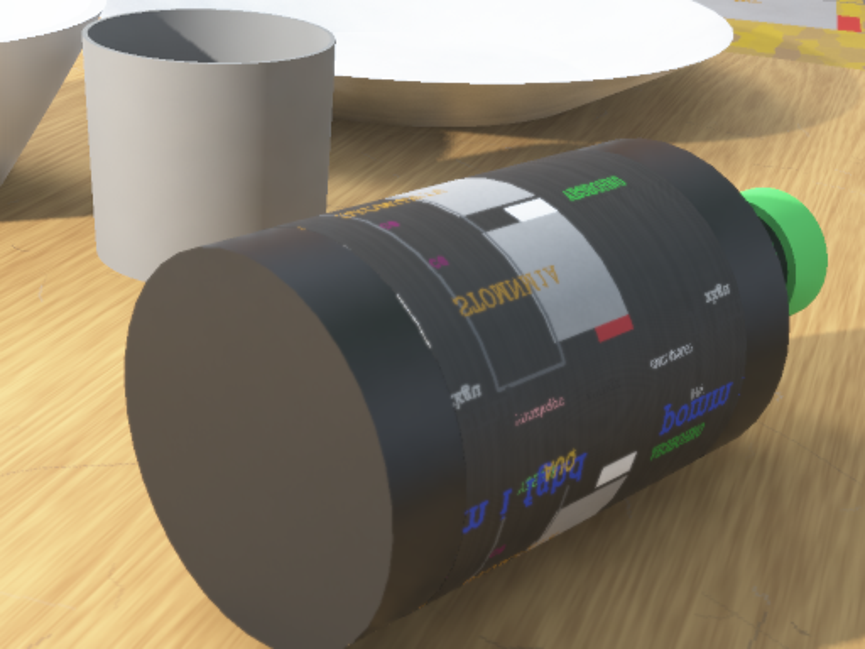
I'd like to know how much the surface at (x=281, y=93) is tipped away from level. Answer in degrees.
89 deg
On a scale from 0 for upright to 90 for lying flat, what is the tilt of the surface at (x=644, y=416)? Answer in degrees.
3 deg
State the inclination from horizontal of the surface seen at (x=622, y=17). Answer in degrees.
29 deg
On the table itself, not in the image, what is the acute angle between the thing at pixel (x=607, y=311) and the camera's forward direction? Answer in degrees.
44 deg
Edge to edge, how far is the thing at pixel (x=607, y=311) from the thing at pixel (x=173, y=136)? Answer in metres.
0.081m
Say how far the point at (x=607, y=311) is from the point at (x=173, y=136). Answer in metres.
0.157m
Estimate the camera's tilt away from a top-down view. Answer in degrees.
66 deg
